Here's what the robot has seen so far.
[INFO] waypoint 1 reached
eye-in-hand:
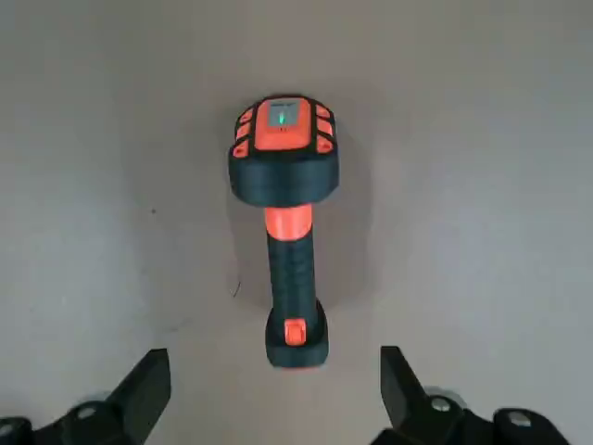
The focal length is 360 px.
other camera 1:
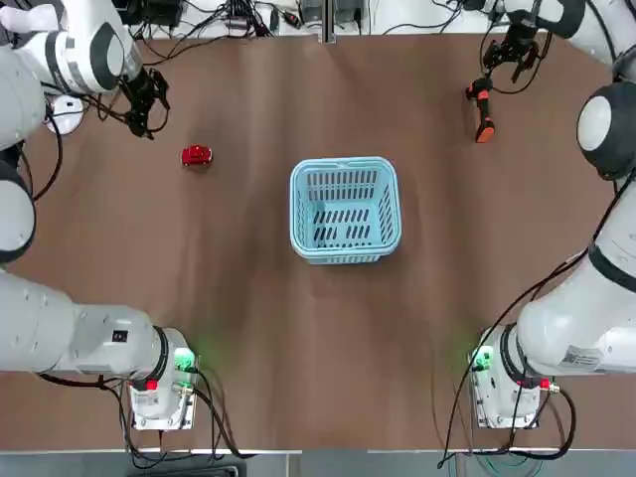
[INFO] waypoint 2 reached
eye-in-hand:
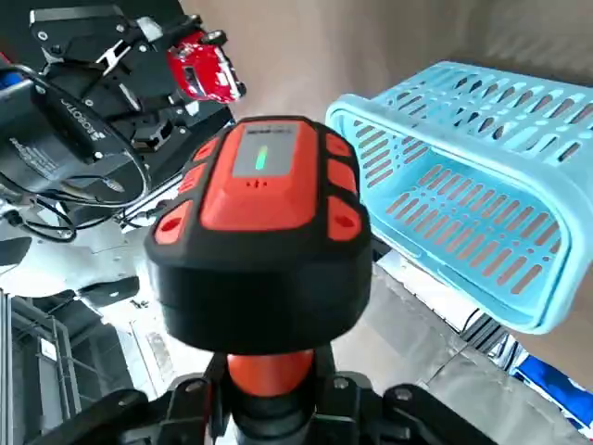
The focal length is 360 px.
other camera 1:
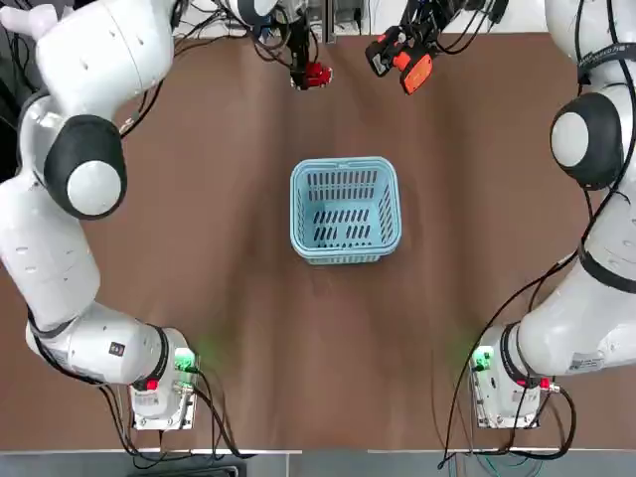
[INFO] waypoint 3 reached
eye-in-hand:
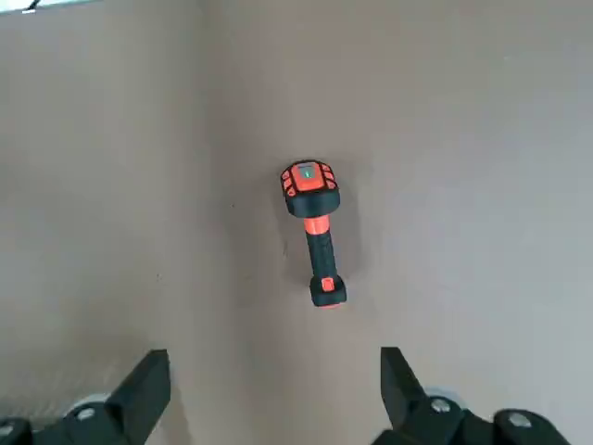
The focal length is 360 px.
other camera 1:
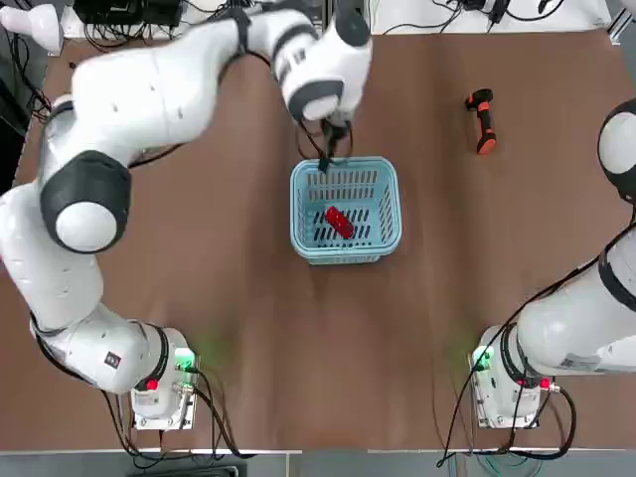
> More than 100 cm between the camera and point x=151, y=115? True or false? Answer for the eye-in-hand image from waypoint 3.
false
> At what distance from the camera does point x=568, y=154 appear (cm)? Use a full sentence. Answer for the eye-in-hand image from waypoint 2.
The camera sees point x=568, y=154 at a depth of 30.0 cm.
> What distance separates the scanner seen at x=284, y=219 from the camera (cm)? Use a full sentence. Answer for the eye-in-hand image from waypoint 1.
The z-distance from the camera to the scanner seen at x=284, y=219 is 22.4 cm.
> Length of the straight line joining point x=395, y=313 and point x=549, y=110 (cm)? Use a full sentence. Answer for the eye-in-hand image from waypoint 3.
Point x=395, y=313 and point x=549, y=110 are 37.1 cm apart.
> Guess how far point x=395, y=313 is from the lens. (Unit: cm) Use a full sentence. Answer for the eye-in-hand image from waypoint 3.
The depth at point x=395, y=313 is 55.3 cm.
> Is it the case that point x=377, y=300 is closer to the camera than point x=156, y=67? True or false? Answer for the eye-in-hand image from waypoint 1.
false
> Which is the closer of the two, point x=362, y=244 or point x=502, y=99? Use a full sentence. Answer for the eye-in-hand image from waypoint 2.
Between point x=362, y=244 and point x=502, y=99, the lens is nearest to point x=362, y=244.
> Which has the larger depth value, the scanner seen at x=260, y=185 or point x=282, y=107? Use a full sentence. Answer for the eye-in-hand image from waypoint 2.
Ranking the scanner seen at x=260, y=185 and point x=282, y=107 by depth, the farther comes out as point x=282, y=107.
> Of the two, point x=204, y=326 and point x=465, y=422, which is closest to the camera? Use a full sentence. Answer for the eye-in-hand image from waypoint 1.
Point x=204, y=326 and point x=465, y=422 differ in depth, and the closer of them is point x=465, y=422.
